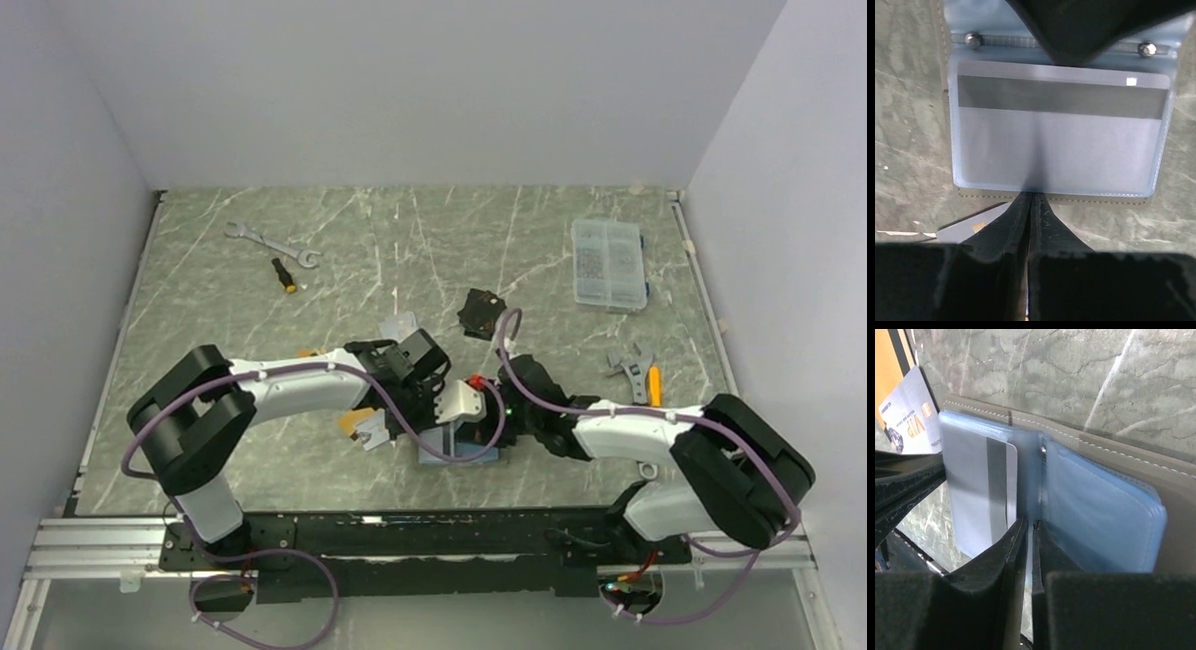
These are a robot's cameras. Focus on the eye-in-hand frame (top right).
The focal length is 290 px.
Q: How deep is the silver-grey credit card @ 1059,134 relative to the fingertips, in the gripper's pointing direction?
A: 1.0 cm.
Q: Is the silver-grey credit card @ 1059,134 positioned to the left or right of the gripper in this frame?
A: Right.
